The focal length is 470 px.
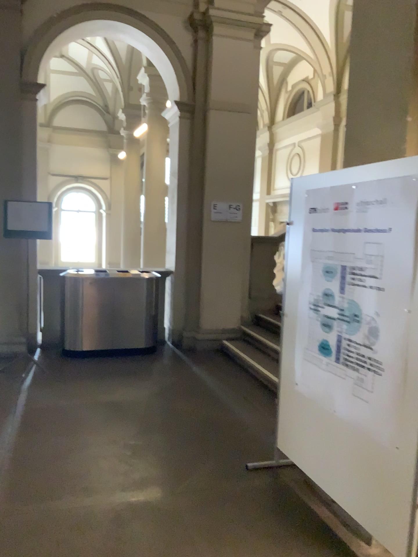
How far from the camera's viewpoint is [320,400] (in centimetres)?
269

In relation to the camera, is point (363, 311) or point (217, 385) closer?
point (363, 311)

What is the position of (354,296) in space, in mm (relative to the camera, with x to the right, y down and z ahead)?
(739, 97, 2381)

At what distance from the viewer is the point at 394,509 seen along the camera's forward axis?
2107mm

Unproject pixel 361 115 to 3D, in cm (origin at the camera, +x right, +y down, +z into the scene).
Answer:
(85, -91, 263)

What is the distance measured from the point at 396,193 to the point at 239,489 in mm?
1951

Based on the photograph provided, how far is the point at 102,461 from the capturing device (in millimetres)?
3131

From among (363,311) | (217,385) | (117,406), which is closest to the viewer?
(363,311)

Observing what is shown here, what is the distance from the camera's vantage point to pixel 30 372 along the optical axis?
4797 mm

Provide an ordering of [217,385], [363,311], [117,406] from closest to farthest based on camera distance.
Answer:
[363,311] → [117,406] → [217,385]

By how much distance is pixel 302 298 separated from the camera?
9.51 feet

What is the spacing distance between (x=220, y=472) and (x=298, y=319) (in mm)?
1121

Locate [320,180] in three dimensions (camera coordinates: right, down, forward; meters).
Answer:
(0.63, -0.55, 2.68)

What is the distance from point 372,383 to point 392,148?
1.18 metres

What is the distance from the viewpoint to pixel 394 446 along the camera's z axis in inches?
83.0

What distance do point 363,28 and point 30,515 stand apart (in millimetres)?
3260

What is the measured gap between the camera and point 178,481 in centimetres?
292

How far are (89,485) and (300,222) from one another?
206 cm

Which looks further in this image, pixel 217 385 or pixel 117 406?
pixel 217 385

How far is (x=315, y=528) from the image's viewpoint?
251 centimetres

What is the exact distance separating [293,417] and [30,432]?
1974 millimetres

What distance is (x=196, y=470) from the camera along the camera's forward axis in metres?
3.06
